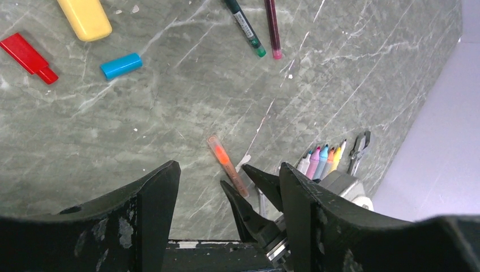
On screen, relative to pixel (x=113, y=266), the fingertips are higher.
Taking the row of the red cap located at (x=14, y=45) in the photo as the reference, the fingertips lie below it.
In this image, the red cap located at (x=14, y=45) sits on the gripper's left.
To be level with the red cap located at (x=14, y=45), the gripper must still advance 5.9 cm.
